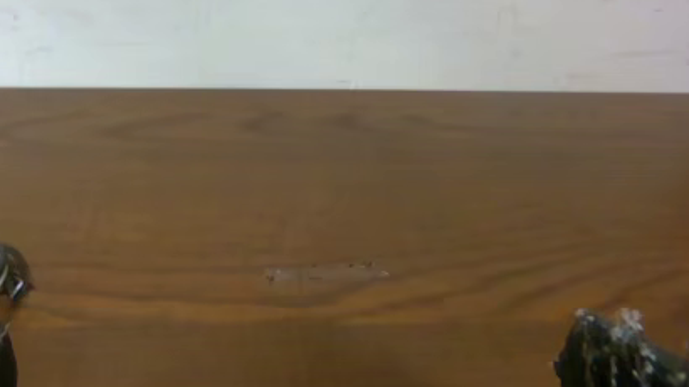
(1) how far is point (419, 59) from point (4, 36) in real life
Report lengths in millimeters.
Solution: 451 millimeters
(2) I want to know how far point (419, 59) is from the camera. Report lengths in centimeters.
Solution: 61.9 centimeters
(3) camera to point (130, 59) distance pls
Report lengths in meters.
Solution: 0.567 meters
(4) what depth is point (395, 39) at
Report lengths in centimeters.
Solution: 60.2 centimeters
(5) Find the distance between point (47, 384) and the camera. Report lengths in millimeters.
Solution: 271 millimeters
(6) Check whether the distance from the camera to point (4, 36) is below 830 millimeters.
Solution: Yes
